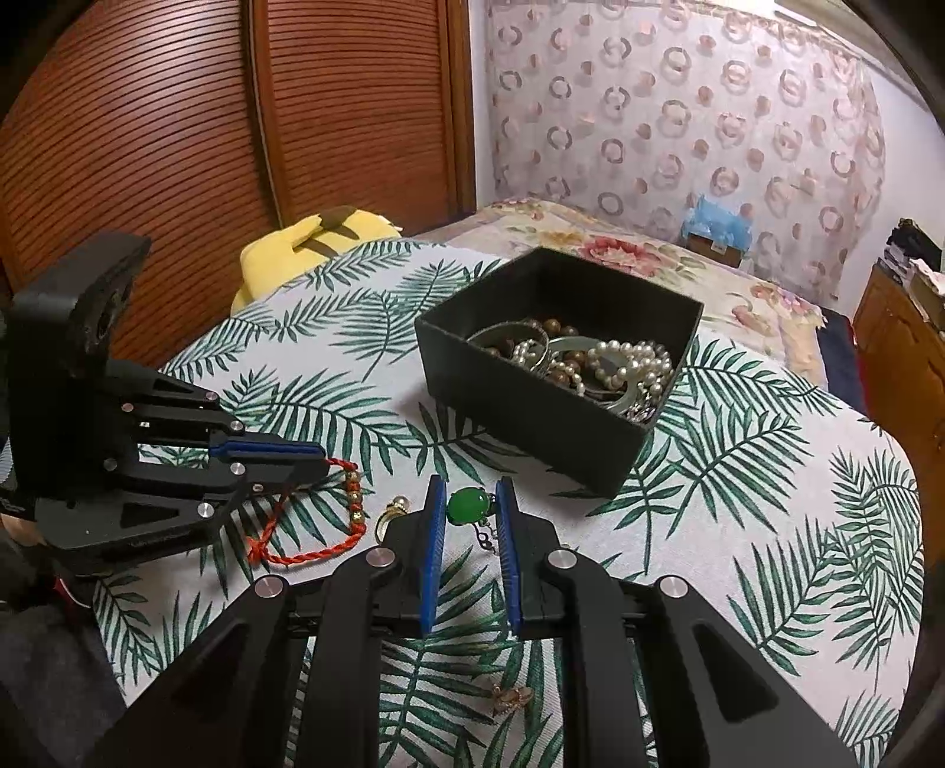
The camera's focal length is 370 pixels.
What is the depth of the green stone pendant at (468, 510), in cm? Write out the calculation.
Physical span ≈ 1.2 cm
Edges: (466, 487), (470, 523)
Apparent span = √((470 - 466)² + (523 - 487)²) = 36 px
Distance from the camera = focal length × physical span / apparent span = 370 × 1.2 / 36 = 12.3 cm
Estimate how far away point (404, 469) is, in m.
0.189
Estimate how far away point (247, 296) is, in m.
0.541
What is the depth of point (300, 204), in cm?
77.5
